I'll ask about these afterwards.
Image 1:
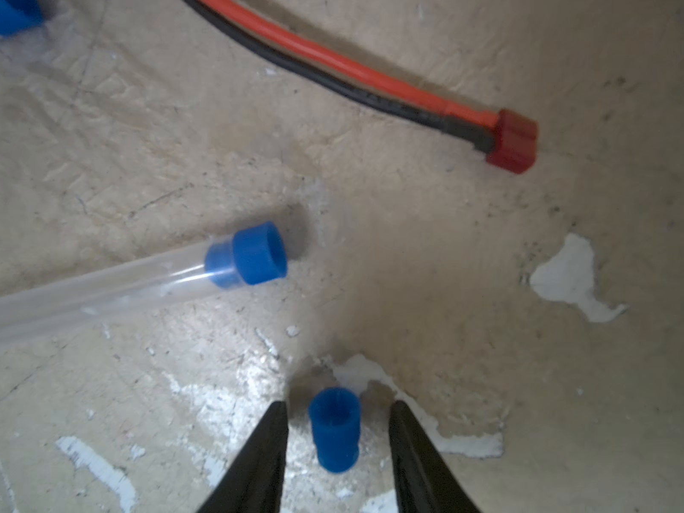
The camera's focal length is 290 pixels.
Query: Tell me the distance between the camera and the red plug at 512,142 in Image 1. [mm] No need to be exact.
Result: 75mm from the camera.
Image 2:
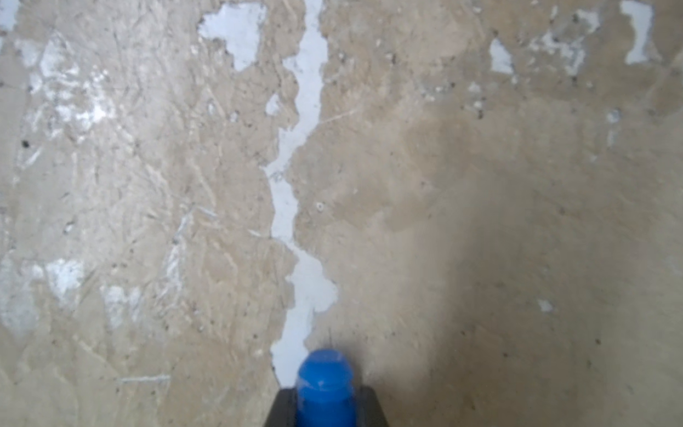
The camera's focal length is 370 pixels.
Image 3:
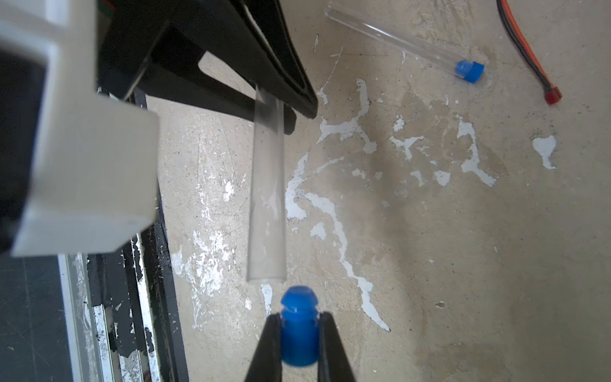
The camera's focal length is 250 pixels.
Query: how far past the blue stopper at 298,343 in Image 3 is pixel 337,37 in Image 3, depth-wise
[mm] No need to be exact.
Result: My estimate is 175mm.
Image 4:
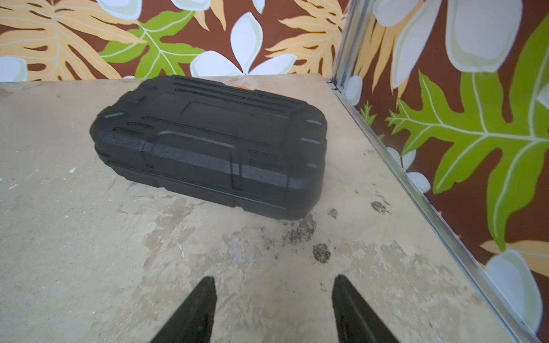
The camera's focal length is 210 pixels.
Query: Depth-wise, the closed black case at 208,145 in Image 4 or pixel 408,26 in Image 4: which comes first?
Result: The nearer one is the closed black case at 208,145 in Image 4.
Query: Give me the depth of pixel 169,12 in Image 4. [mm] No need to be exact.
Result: 363mm from the camera.
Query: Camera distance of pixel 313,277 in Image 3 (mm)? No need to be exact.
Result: The camera is 250mm from pixel 313,277 in Image 3.
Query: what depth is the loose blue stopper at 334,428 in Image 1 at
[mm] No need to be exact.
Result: 85mm, roughly.
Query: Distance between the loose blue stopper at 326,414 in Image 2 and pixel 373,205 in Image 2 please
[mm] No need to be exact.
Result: Estimated: 48mm.
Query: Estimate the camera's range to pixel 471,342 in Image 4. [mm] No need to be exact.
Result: Approximately 175mm.
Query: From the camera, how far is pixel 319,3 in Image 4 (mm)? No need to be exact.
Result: Its depth is about 404mm.
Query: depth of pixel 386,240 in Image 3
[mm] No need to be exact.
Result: Its depth is about 249mm.
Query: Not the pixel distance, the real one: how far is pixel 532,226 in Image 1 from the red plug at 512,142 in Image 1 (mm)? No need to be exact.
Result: It's about 27mm.
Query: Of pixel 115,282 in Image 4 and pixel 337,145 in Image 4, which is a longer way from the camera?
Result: Pixel 337,145 in Image 4 is more distant.
